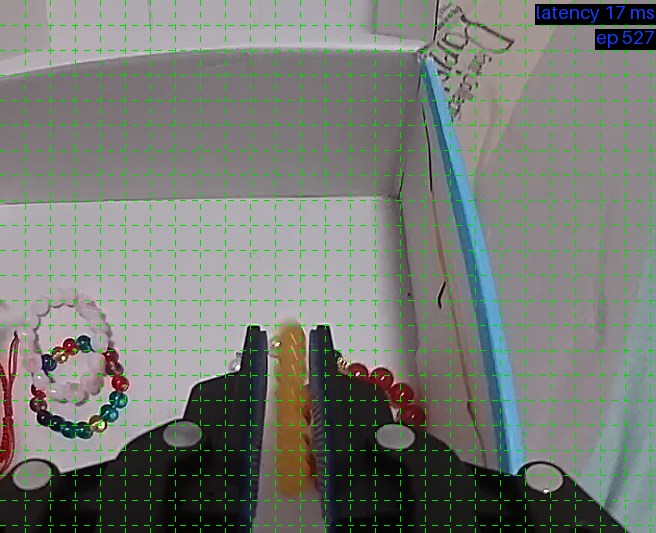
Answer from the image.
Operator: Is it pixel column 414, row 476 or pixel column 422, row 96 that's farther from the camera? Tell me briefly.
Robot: Pixel column 422, row 96 lies farther out.
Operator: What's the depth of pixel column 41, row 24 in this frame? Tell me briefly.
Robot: 15.2 inches from the camera.
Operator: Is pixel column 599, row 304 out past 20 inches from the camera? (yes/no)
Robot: no
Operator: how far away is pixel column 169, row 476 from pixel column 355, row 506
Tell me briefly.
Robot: I get 1.1 inches.
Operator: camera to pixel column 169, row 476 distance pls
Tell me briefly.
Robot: 2.6 inches or so.
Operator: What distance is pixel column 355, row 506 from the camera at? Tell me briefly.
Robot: 2.6 inches or so.
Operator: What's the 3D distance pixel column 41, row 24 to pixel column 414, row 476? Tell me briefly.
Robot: Approximately 20.5 inches.
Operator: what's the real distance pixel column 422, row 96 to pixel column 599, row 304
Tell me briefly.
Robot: approx 7.2 inches
